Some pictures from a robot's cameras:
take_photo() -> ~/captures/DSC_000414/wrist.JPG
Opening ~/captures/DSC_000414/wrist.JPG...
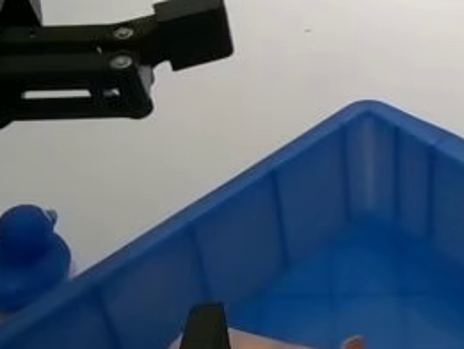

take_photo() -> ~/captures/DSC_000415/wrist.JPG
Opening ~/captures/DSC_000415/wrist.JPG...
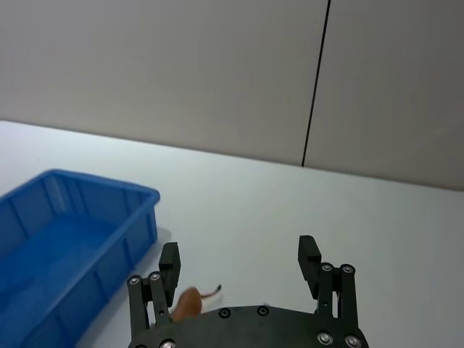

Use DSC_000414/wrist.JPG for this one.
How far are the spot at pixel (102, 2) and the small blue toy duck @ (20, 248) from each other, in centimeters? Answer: About 31.3 cm.
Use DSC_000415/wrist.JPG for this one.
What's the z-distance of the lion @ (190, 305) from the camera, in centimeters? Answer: About 24.9 cm.
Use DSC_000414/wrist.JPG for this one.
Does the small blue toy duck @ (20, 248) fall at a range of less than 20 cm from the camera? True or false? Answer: False
